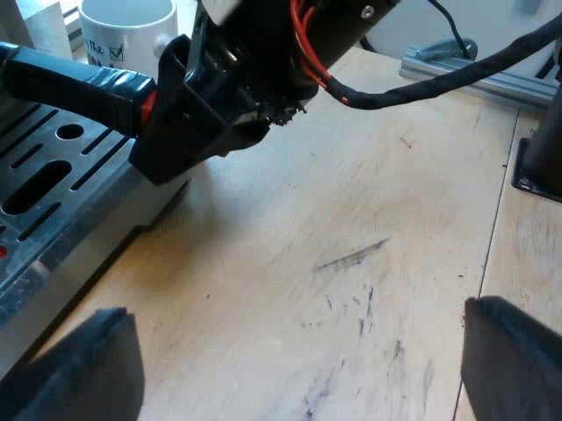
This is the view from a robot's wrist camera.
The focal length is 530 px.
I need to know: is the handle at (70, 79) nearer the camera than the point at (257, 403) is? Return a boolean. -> true
